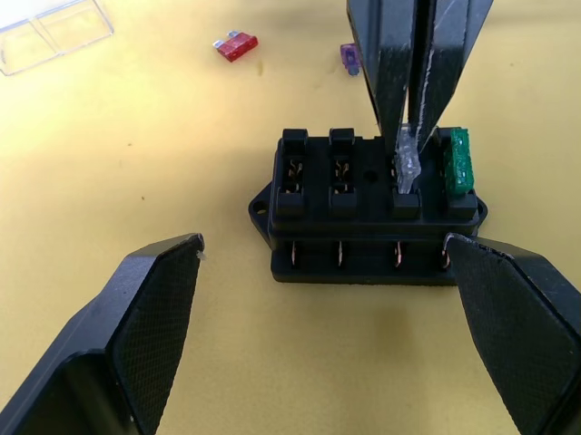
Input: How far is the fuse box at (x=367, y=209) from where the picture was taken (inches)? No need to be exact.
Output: 4 in
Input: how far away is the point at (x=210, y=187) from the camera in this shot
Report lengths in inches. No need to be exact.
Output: 6 in
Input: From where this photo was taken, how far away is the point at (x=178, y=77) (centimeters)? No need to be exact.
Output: 18 cm
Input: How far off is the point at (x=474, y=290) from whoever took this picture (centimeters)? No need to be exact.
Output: 9 cm
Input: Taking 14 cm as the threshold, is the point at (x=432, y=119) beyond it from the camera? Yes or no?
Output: no
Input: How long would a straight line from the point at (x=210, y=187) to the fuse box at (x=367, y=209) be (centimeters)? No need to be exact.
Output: 7 cm
